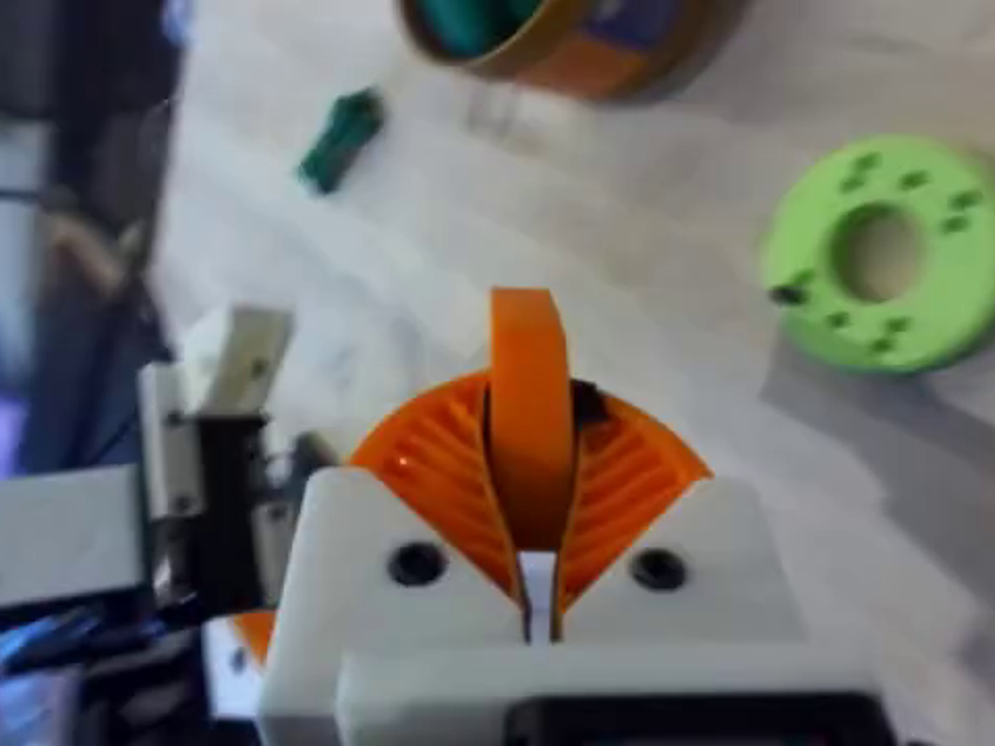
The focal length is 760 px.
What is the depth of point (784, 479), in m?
0.322
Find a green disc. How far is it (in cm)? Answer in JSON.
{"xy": [896, 175], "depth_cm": 27.3}
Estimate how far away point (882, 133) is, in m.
0.297
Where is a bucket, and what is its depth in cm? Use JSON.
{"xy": [591, 48], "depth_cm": 32.7}
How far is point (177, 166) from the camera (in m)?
0.882
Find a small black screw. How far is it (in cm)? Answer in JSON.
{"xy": [656, 566], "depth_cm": 13.4}
